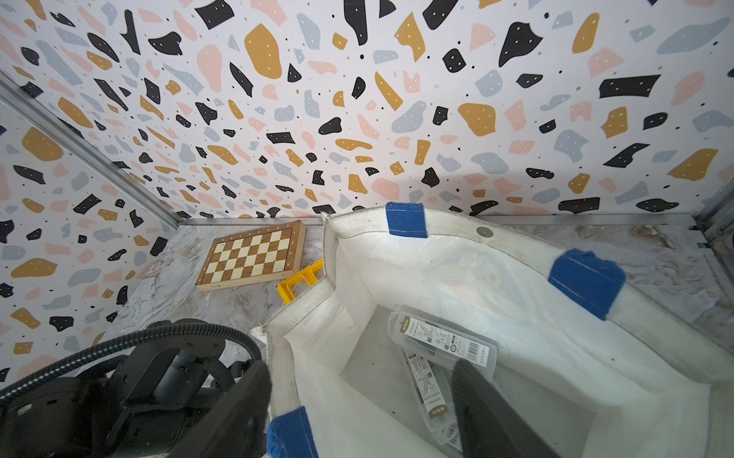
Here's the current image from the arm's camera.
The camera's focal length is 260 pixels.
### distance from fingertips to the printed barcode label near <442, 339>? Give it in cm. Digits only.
27.5

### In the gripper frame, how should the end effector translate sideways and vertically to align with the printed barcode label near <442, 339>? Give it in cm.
right 10.3, down 18.4

